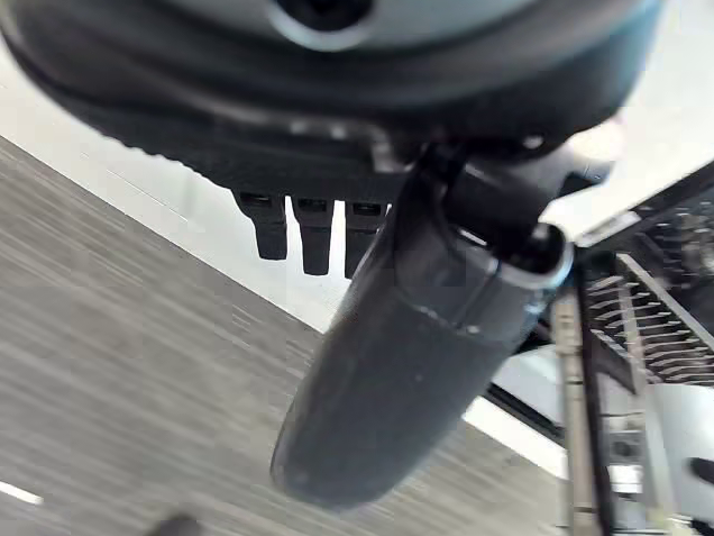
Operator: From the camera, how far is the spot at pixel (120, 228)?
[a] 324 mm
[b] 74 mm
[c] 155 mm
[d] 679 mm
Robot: d
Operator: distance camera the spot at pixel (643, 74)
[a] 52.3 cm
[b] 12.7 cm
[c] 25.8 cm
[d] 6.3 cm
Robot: c
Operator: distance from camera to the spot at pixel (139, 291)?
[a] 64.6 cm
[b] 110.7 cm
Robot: a
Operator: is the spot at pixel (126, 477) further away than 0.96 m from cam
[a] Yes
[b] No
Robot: b
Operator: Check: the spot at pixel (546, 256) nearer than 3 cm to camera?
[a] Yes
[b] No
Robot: b
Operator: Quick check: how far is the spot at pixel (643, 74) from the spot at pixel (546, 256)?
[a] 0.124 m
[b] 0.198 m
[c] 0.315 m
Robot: c
